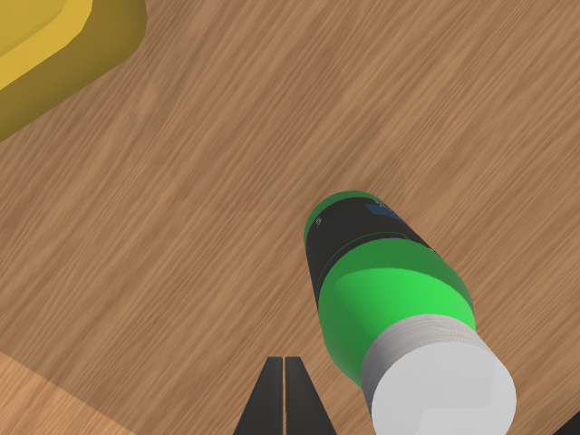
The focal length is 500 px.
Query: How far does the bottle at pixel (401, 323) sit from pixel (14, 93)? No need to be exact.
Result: approximately 14 cm
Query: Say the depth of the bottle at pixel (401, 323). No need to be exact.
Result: approximately 11 cm
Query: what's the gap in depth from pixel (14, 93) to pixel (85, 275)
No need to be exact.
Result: approximately 7 cm
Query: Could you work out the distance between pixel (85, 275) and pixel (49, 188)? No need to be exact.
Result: approximately 4 cm
